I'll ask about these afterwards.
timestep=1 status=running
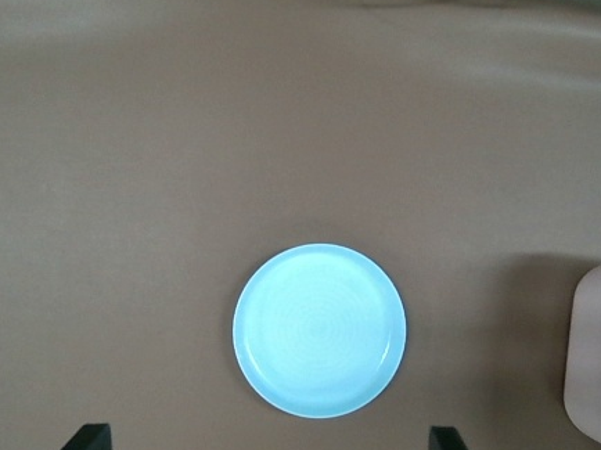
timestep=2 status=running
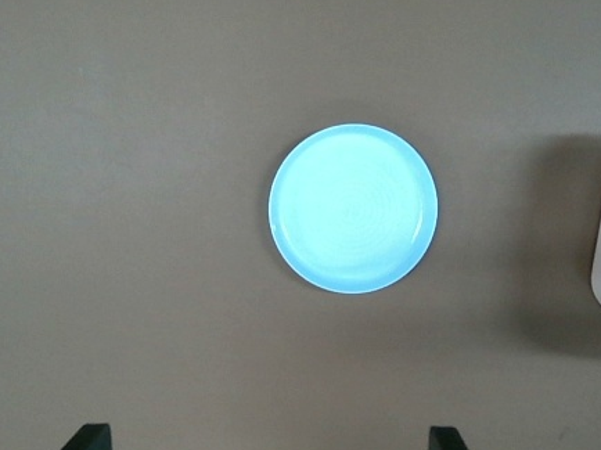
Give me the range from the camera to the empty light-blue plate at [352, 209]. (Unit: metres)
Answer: 0.604
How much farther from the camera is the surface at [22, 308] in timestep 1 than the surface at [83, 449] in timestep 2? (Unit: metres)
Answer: 0.435
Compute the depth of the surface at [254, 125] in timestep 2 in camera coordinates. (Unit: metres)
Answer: 0.602
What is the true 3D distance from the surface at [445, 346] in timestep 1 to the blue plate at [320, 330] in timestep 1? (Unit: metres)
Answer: 0.143
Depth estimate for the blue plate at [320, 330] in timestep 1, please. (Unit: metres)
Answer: 0.582
